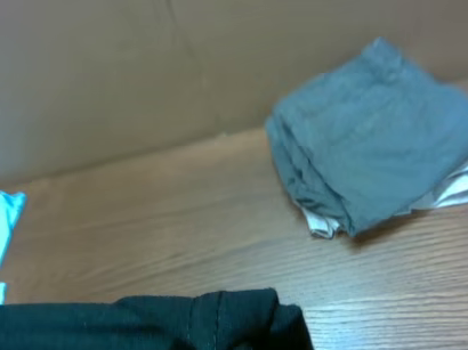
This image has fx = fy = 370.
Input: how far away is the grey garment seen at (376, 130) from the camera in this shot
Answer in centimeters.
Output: Its depth is about 56.6 centimeters.
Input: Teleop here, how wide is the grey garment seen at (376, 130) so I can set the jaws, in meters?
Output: My estimate is 0.278 meters.
